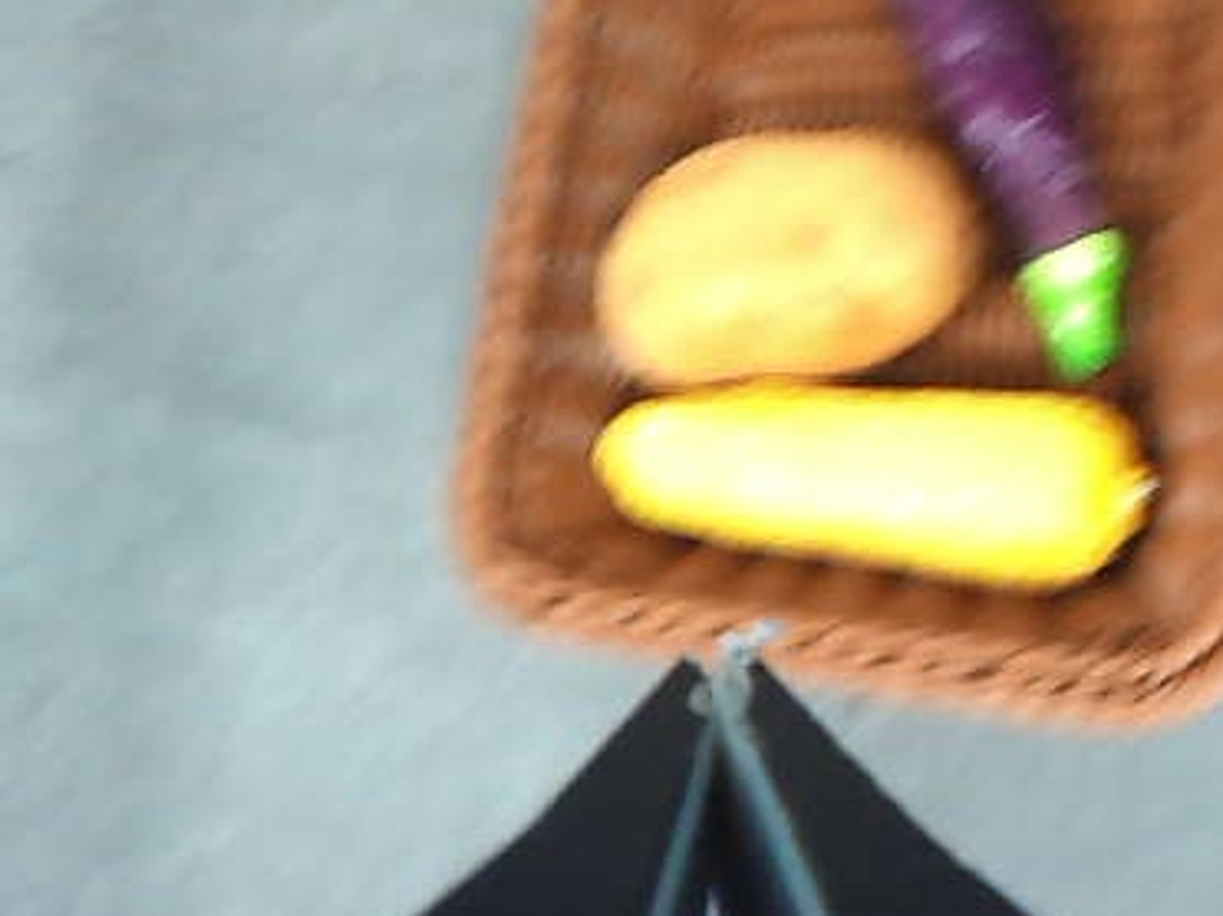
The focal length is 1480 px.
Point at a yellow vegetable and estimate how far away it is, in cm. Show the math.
Position in the image: (987, 489)
Opposite edges: (869, 562), (876, 391)
Apparent size = √((876 − 869)² + (562 − 391)²) = 171 px
Physical size ≈ 4.1 cm
Distance from the camera = focal length × physical size ÷ apparent size = 1480 × 4.1 ÷ 171 = 35.5 cm
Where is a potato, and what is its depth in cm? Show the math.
Position in the image: (782, 252)
Opposite edges: (601, 266), (979, 241)
Apparent size = √((979 − 601)² + (266 − 241)²) = 379 px
Physical size ≈ 9.4 cm
Distance from the camera = focal length × physical size ÷ apparent size = 1480 × 9.4 ÷ 379 = 36.7 cm
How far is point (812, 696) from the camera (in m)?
0.395
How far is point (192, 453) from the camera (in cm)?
46.7
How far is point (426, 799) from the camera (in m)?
0.421
